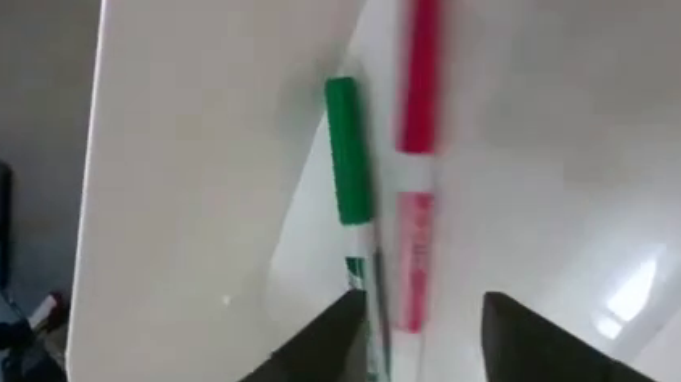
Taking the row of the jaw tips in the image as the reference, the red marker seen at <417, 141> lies above it.
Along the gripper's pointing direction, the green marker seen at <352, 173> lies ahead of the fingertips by 3 inches.
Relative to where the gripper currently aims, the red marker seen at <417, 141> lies 0 inches left and 1 inch up.
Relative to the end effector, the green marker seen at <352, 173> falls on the left.
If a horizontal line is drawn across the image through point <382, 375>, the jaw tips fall above it.
